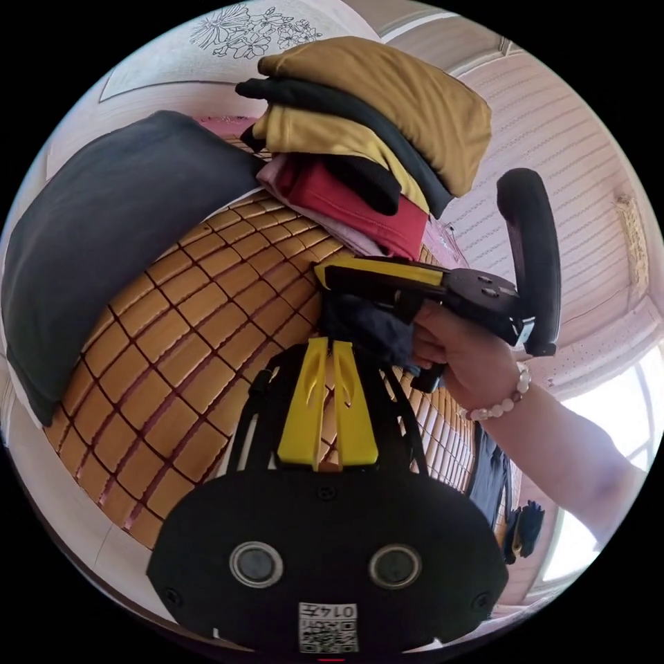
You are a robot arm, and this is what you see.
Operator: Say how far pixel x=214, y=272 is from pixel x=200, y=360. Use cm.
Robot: approx. 9.2 centimeters
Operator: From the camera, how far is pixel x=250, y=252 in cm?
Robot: approx. 20.6 centimeters
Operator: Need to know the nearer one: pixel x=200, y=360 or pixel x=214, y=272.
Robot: pixel x=200, y=360
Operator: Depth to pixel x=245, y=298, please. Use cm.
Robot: approx. 18.5 centimeters
